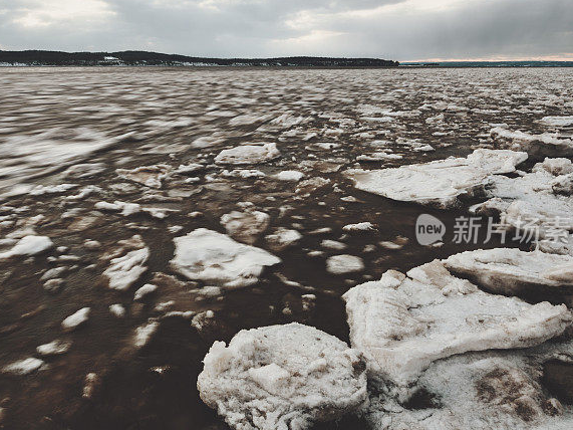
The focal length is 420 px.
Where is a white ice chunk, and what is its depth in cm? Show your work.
Position in the image: (440, 320)
Opposite edges: (349, 320), (570, 318)
Apparent size = sqrt((570 - 349)^2 + (320 - 318)^2) = 221 px
Physical size: about 115.0 cm
Distance from the camera = focal length * physical size / apparent size = 420 * 115.0 / 221 = 218.6 cm
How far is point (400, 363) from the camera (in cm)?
198.2
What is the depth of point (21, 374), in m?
2.07
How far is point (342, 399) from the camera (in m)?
1.84
